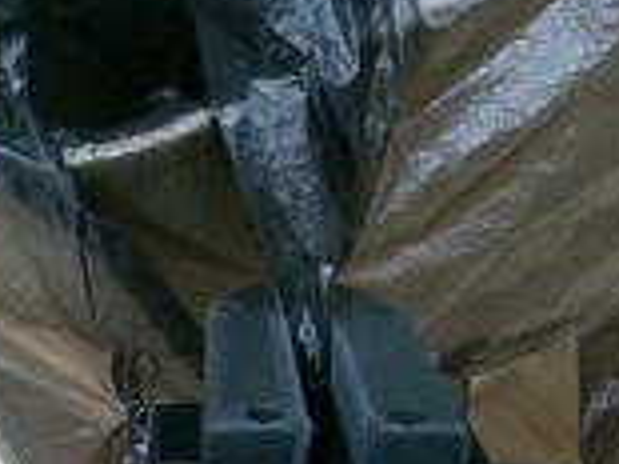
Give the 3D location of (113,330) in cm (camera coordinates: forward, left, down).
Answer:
(9.7, 2.2, 1.1)

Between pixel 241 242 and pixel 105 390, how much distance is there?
3.3 centimetres

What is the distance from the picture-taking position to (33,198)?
8.4 cm

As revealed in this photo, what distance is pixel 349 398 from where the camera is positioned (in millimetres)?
82

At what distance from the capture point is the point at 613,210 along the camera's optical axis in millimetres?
121

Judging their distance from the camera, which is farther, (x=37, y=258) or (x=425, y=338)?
(x=425, y=338)

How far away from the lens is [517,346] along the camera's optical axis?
144 millimetres

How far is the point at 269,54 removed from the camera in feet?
0.290

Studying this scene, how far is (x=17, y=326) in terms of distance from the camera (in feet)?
0.358

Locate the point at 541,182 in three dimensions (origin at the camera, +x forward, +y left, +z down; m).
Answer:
(0.105, -0.026, -0.005)

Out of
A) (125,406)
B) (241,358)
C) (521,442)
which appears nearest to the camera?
(241,358)

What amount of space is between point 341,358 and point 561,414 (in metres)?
0.146

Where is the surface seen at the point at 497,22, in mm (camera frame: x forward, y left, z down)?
(91, -18, -21)

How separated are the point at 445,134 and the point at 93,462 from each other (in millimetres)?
77

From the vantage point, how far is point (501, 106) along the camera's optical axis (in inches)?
3.76

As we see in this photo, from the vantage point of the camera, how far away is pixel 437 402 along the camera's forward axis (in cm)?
7.8

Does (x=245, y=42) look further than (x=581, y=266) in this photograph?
No

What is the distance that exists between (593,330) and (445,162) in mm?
95

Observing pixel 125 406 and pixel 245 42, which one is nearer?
pixel 245 42

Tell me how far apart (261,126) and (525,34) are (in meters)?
0.029

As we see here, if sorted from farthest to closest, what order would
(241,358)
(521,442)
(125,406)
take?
1. (521,442)
2. (125,406)
3. (241,358)

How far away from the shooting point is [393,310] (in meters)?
0.094

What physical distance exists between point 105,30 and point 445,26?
0.134 feet
